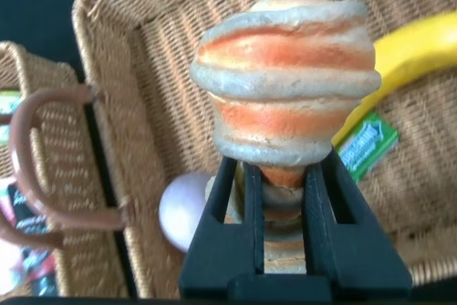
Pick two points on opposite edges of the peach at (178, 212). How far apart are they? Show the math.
Physical size ~ 5.6 cm
Edge pixels: (169, 241), (192, 173)
Apparent size = sqrt((192 - 169)**2 + (241 - 173)**2) = 72 px
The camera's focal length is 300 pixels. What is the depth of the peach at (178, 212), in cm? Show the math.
Distance from the camera = focal length * physical size / apparent size = 300 * 5.6 / 72 = 23.3 cm
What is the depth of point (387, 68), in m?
0.210
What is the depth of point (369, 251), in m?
0.074
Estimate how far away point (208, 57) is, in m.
0.091
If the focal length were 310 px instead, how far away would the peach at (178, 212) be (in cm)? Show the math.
Distance from the camera = focal length * physical size / apparent size = 310 * 5.6 / 72 = 24.1 cm
